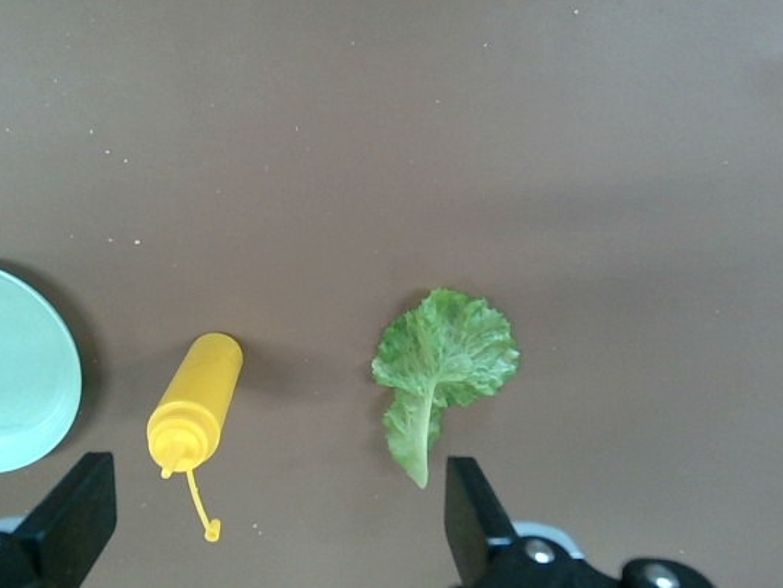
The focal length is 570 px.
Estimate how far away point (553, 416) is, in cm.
51.4
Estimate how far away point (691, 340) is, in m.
0.494
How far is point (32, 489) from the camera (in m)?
0.535
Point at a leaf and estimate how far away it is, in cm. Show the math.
Location: (443, 371)
Opposite edges: (385, 434), (487, 303)
Apparent size = √((487 - 385)² + (434 - 303)²) = 166 px
Real size ≈ 14.5 cm
Depth = focal length × real size / apparent size = 570 × 14.5 / 166 = 49.8 cm
